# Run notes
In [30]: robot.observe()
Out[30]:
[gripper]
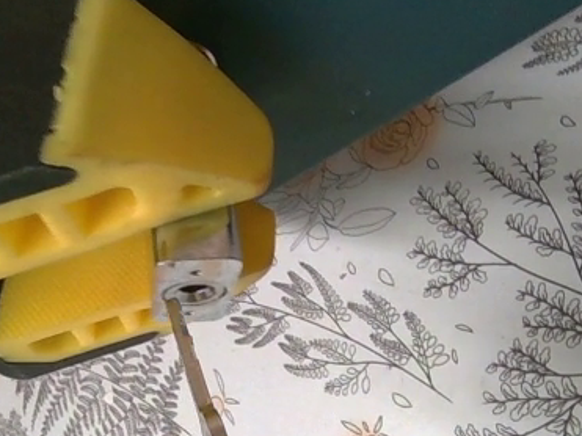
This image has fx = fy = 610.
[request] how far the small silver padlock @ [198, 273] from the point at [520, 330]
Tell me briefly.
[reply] Just about 9.2 cm.
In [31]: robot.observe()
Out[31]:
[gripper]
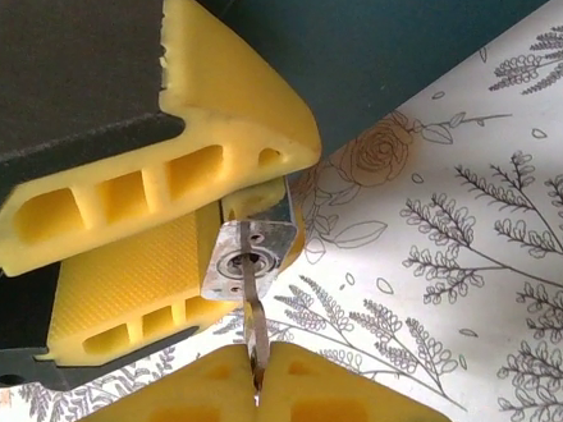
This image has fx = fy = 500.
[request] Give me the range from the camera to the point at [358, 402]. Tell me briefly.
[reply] Depth: 7.3 cm.
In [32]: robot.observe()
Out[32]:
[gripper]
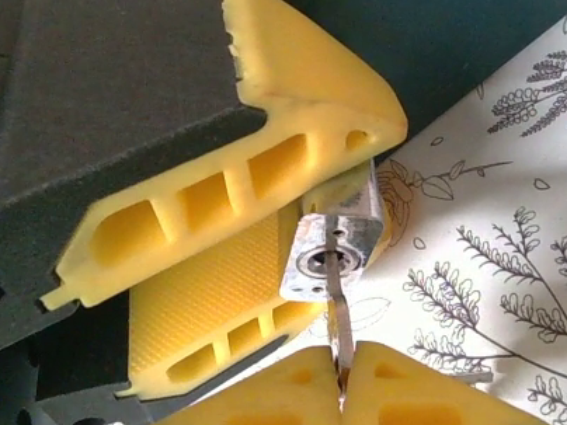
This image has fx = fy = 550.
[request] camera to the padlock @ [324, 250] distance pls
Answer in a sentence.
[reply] It's 10.1 cm away.
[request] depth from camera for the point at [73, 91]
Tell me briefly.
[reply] Looks like 7.6 cm.
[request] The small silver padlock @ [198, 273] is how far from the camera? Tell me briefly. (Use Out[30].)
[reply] Somewhere near 11.2 cm.
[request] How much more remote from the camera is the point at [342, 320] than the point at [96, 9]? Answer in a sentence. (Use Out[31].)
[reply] That's about 8.7 cm.
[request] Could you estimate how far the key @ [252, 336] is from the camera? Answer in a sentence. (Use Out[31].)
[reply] It's roughly 9.0 cm from the lens.
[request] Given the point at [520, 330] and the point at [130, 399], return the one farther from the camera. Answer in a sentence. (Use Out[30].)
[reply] My answer is the point at [130, 399].
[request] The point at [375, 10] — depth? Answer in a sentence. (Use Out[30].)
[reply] Its depth is about 11.7 cm.
